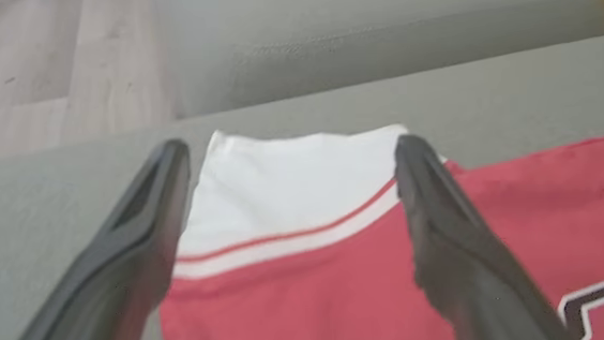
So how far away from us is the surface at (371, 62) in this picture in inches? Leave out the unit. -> 23.9
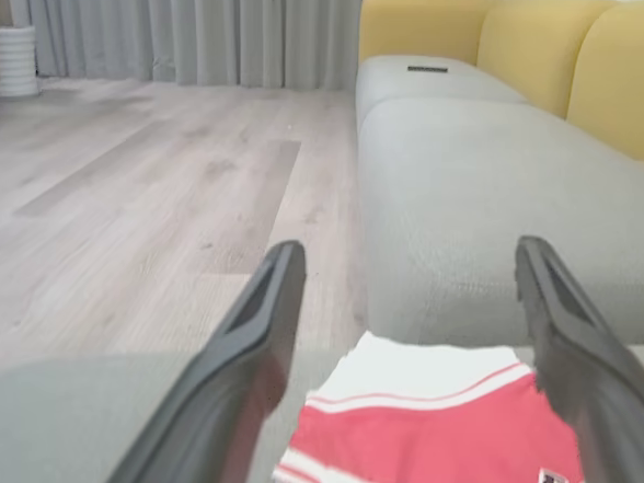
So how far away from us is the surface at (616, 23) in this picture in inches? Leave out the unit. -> 50.4
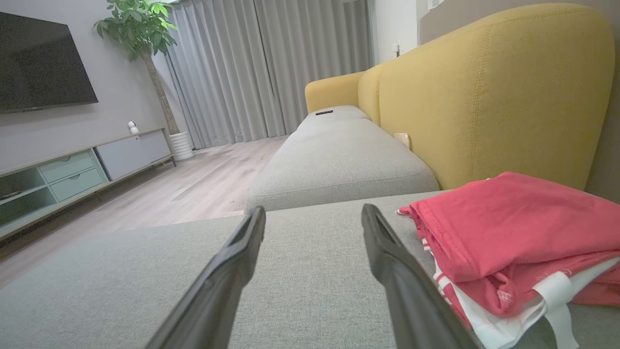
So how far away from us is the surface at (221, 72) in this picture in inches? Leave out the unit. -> 140.3
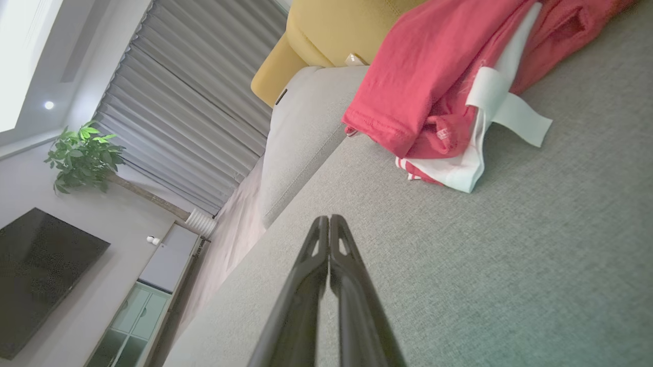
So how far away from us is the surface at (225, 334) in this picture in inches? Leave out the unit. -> 12.8
